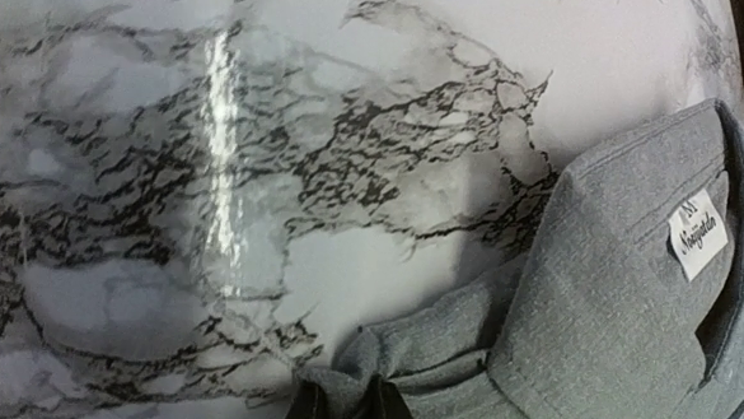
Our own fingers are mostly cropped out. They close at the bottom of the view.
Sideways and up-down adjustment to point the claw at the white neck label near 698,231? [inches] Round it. Right by 5 inches / up by 1 inch
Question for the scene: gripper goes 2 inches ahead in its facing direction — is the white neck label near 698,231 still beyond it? No
